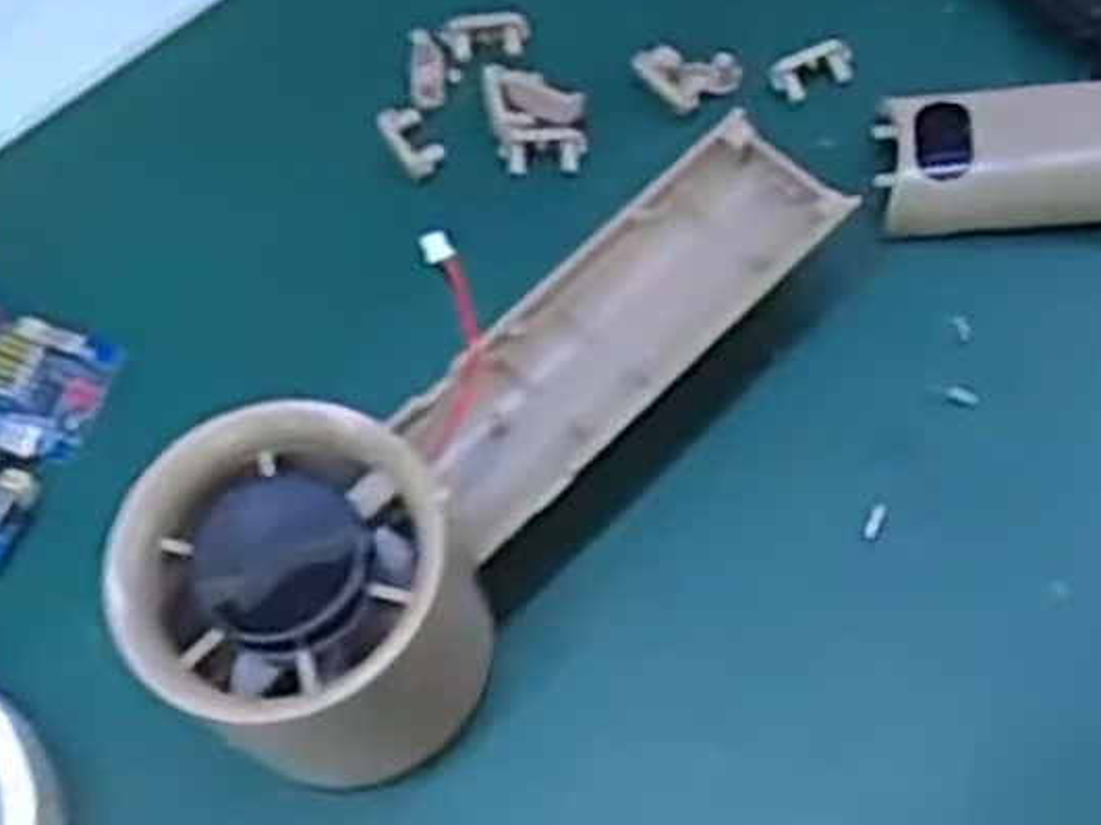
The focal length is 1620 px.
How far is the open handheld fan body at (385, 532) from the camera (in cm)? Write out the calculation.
Opposite edges: (738, 112), (249, 760)
Actual size ≈ 15.7 cm
Size in pixels = √((738 − 249)² + (760 − 112)²) = 812 px
Distance = focal length × actual size ÷ size in pixels = 1620 × 15.7 ÷ 812 = 31.3 cm
